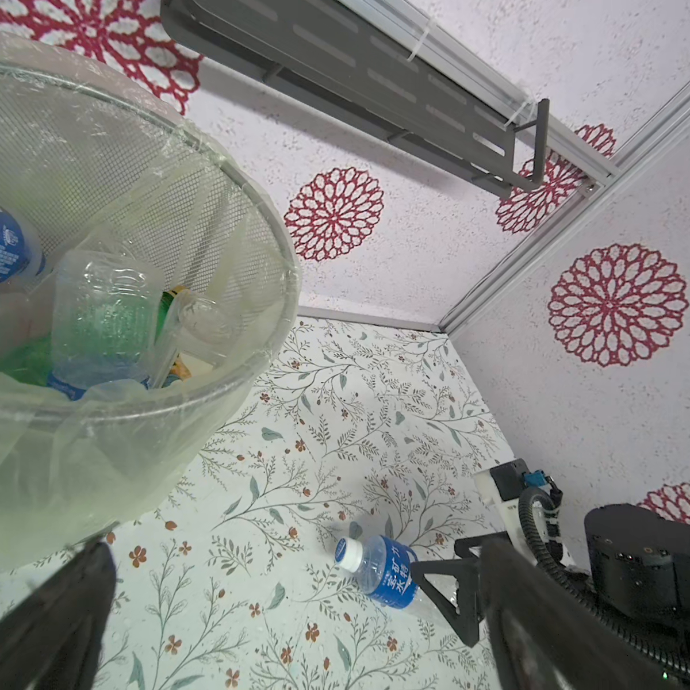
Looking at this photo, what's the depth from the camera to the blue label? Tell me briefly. About 426 millimeters from the camera.
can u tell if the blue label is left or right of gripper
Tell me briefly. Hmm, right.
